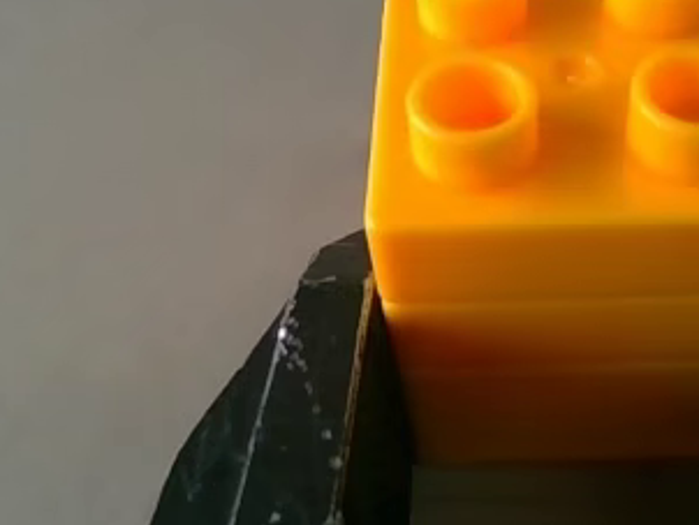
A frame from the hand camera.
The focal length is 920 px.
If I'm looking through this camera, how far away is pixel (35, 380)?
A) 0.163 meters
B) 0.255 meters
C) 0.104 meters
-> C) 0.104 meters
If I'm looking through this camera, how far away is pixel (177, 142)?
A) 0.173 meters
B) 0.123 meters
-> B) 0.123 meters
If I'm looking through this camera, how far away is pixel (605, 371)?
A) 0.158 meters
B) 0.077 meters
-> B) 0.077 meters
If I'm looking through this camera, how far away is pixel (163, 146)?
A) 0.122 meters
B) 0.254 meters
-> A) 0.122 meters
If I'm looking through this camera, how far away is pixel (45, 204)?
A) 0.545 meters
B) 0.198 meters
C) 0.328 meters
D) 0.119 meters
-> D) 0.119 meters
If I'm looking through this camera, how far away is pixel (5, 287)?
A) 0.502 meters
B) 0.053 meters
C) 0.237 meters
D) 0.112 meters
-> D) 0.112 meters
